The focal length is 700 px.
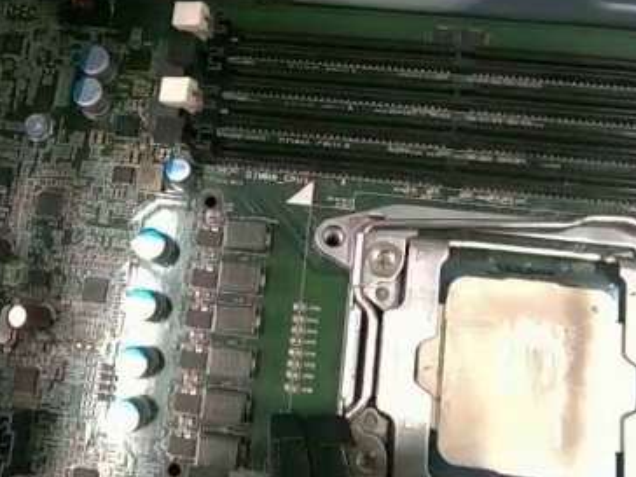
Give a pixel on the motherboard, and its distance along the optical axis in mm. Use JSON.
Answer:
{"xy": [39, 226], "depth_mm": 179}

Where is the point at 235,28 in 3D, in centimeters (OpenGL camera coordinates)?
(-2.3, 5.7, -18.3)

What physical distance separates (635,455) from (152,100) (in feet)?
0.476

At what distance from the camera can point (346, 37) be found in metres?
0.184

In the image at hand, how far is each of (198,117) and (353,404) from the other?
8.0cm

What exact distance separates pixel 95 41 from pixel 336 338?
0.344ft

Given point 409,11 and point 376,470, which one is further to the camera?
point 409,11

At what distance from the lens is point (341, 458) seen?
0.446ft

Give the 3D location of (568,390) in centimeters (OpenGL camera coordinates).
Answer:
(5.7, -3.4, -16.5)

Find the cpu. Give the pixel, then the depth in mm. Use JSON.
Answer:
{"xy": [526, 367], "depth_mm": 166}

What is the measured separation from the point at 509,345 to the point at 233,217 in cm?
7.4

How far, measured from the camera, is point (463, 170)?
0.586ft

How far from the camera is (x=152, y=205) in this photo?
18.0 cm

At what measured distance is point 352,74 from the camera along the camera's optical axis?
0.183 m

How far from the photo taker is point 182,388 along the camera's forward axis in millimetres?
173

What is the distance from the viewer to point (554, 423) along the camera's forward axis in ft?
0.538

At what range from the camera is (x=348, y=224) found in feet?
0.581
